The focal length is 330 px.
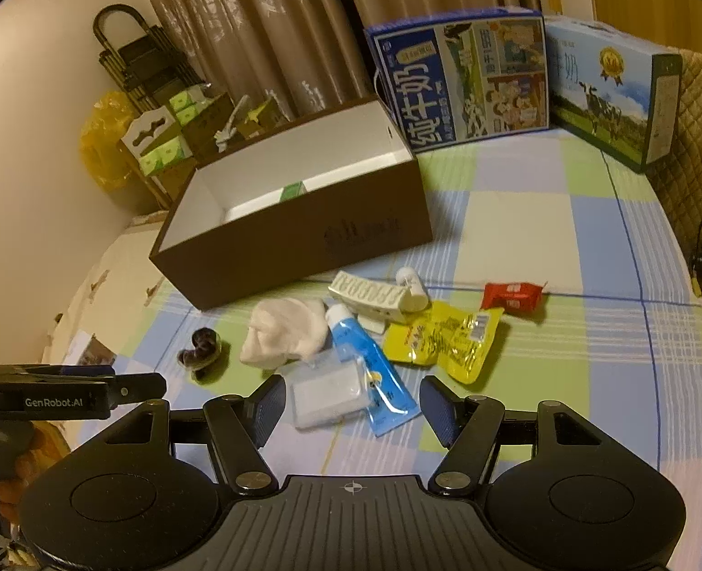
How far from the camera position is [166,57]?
1.46m

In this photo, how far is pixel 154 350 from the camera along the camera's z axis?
0.44m

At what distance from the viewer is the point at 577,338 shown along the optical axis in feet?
0.89

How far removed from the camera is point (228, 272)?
1.336 ft

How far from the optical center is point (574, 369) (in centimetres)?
25.4

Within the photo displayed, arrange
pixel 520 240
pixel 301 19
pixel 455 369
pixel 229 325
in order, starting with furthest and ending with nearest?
pixel 301 19 → pixel 229 325 → pixel 520 240 → pixel 455 369

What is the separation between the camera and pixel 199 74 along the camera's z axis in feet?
5.36

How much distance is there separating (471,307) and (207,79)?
207.5cm

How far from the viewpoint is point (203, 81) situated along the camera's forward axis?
1665 millimetres

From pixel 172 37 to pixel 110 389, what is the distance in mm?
2239

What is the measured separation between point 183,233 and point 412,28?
45.0 cm

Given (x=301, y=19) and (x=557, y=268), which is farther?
(x=301, y=19)

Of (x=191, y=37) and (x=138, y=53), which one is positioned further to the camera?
(x=191, y=37)

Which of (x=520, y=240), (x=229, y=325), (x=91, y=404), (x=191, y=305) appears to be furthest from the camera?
(x=191, y=305)

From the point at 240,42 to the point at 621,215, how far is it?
6.064ft

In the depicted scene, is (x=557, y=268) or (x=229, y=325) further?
(x=229, y=325)

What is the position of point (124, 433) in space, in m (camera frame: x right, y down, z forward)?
(-0.057, 0.036, 0.065)

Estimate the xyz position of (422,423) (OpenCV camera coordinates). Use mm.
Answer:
(61, 118, 271)

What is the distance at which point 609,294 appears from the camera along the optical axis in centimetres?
28.2

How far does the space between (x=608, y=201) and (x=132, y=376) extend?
0.55m

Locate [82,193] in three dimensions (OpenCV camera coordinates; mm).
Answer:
(-1355, -485, 1278)

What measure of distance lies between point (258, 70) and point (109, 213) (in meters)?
1.09

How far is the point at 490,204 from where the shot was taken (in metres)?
0.42
